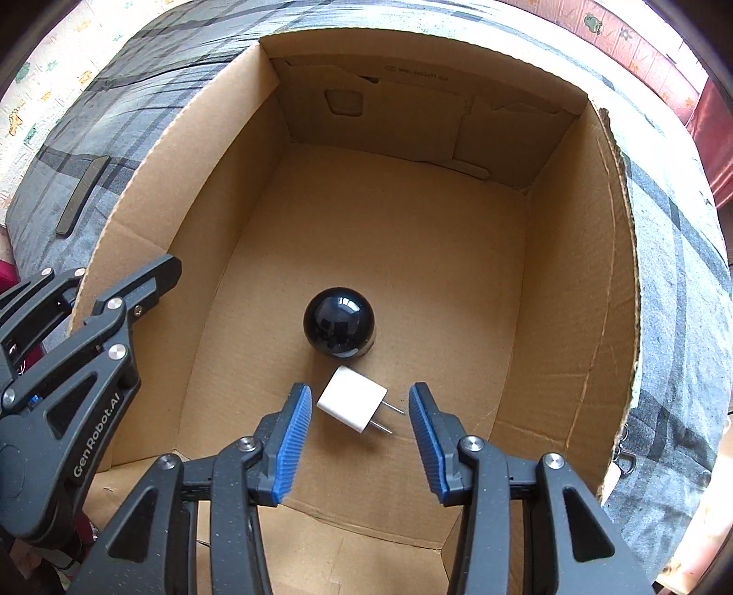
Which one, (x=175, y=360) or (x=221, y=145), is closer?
(x=221, y=145)

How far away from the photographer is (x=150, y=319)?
12.4 cm

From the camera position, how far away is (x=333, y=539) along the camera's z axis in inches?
5.28

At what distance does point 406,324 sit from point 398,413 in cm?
5.5

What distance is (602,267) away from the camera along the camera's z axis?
8.3 centimetres

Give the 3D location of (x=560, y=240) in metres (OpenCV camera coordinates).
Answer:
(0.111, -0.043, 0.124)

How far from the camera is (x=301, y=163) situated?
205 millimetres

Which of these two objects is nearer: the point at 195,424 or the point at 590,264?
the point at 590,264

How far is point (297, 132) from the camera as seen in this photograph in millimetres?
196

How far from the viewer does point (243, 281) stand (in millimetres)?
188

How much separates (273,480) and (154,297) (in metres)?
0.098

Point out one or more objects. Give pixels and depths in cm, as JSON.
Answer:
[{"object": "cardboard box", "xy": [582, 293], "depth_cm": 9.6}]

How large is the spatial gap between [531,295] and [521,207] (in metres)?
0.081

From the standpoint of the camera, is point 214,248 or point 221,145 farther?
point 214,248

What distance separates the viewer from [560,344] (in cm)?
10.7

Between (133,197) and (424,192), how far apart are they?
187 mm

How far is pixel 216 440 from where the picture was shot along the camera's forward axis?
0.167m

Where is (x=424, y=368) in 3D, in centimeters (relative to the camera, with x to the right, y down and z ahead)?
(3.8, 3.1, 16.8)
